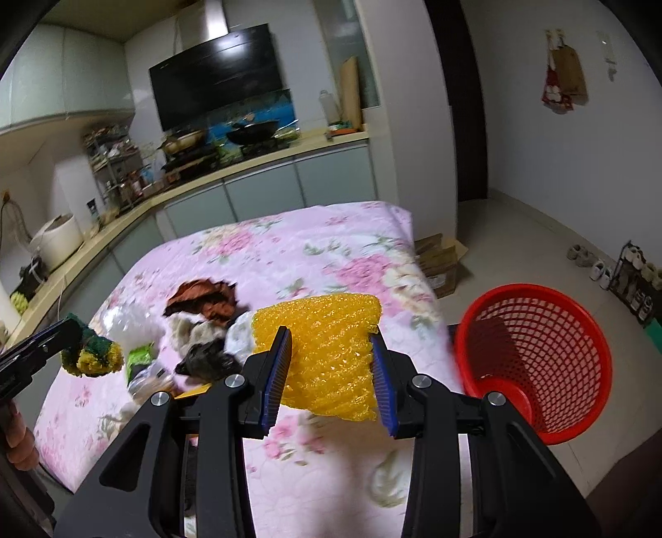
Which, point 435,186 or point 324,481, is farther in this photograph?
point 435,186

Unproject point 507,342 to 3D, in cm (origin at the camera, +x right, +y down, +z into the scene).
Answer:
(26.0, 10.4, 29.3)

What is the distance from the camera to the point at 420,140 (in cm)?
92.1

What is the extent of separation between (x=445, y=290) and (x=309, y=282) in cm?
102.5

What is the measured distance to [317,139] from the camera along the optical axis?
1.227 metres

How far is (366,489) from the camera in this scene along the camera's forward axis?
0.405 feet

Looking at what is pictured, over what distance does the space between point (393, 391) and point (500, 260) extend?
1.595 m

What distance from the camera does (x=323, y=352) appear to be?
0.360 feet

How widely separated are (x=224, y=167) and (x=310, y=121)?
0.746 m

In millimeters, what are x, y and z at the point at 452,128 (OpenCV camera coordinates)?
(545, -635, 901)

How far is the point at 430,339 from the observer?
21.5cm

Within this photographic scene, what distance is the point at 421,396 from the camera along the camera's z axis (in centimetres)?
6.9

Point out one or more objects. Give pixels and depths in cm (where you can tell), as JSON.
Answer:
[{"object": "floral cloth", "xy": [331, 248], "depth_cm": 39.7}, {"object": "rust-brown wrapper", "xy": [203, 302], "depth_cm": 25.0}, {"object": "red basket", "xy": [534, 360], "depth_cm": 26.9}, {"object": "yellow foam net", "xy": [327, 356]}]

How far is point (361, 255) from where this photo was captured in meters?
0.362

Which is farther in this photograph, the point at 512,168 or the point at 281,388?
the point at 512,168

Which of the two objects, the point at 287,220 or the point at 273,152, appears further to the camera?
the point at 273,152

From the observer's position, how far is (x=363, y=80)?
93.2cm

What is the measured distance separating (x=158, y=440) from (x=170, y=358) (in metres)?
0.281
